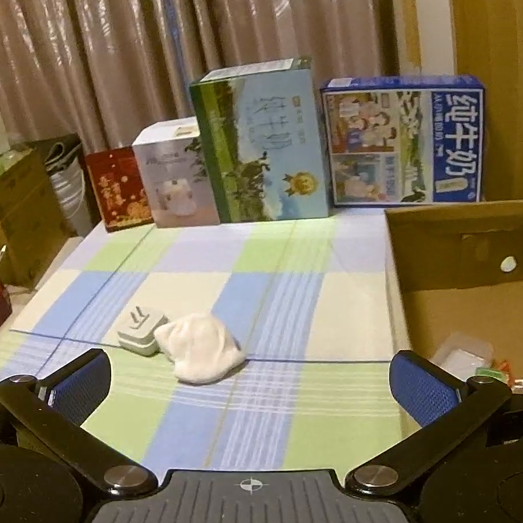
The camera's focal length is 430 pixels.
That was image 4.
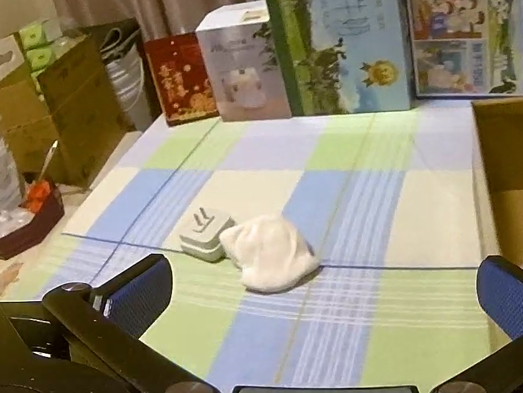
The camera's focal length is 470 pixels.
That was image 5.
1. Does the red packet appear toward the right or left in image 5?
left
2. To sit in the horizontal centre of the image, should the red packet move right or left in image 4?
right
